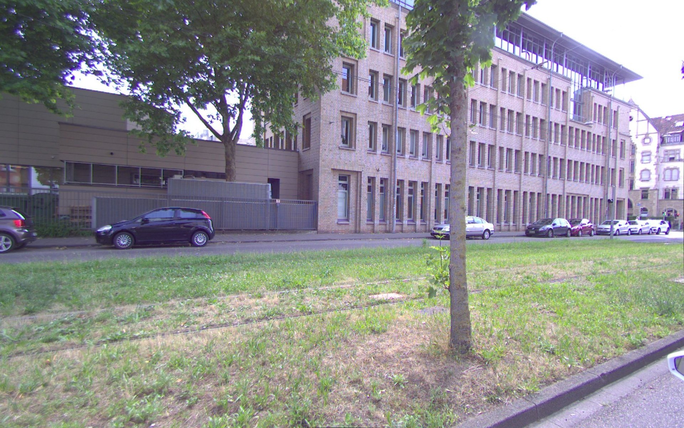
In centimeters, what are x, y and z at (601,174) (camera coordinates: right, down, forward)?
(2972, -466, 4053)

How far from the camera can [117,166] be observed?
22.3m

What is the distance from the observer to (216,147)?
2112cm

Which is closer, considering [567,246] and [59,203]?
[567,246]

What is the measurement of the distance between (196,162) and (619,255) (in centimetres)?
2070

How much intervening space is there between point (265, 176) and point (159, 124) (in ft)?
30.5

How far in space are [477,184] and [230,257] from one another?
966 inches

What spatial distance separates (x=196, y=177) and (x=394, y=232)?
1203 cm

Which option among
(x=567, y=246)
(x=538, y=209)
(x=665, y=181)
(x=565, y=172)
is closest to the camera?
(x=567, y=246)

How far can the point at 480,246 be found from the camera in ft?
46.0

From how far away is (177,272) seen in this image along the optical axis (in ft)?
23.5

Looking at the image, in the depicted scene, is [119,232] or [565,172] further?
[565,172]

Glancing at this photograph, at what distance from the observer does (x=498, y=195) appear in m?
30.9

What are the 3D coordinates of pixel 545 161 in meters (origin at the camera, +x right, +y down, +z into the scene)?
(19.87, -5.22, 34.71)

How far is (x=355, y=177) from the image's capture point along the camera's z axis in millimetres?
22863

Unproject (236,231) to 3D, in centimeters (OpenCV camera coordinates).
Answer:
(-578, 76, 1875)

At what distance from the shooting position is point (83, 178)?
21.4 metres

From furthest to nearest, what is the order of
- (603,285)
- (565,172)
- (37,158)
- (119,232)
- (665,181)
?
(665,181) → (565,172) → (37,158) → (119,232) → (603,285)

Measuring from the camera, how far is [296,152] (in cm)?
2376

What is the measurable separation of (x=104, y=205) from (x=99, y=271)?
1089 centimetres

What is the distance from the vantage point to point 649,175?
228ft

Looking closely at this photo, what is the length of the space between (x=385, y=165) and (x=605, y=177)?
32838mm
